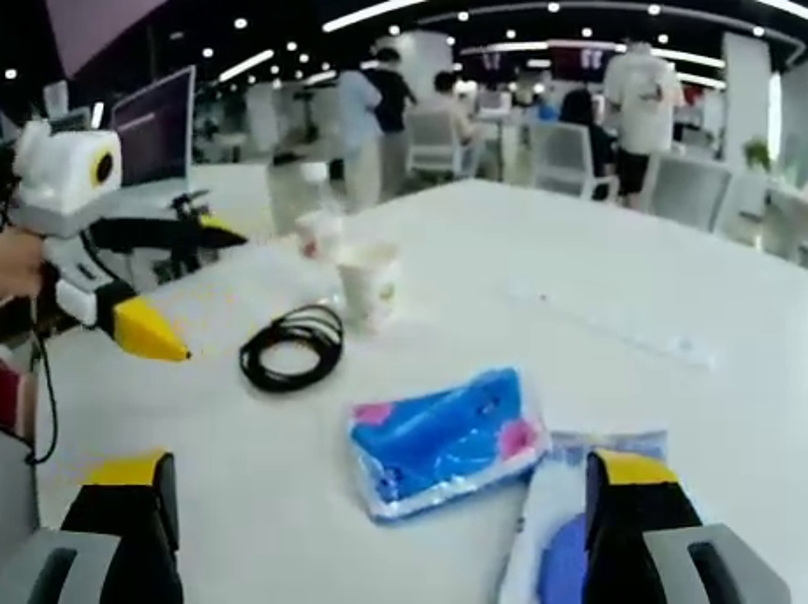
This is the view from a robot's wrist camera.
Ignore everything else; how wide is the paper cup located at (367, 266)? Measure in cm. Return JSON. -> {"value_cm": 5.8}
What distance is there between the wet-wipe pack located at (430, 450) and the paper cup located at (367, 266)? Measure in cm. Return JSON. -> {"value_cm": 19.6}
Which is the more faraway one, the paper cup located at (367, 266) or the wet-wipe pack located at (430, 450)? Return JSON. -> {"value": "paper cup"}
